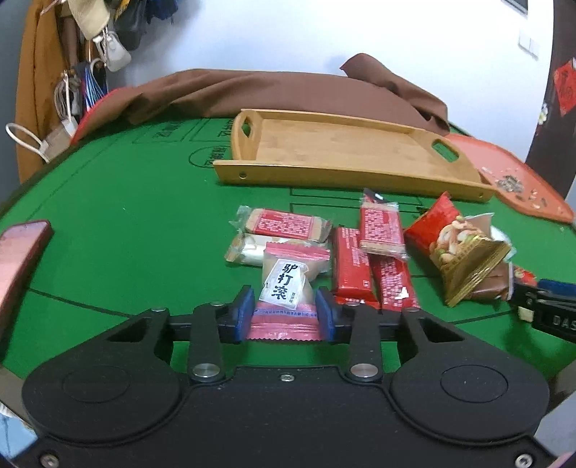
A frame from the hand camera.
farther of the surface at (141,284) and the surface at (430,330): The surface at (141,284)
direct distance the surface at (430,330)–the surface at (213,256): 16.4 cm
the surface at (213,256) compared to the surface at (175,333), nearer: The surface at (175,333)
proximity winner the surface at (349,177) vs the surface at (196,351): The surface at (196,351)
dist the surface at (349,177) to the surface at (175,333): 24.6 cm
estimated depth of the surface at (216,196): 27.2 cm
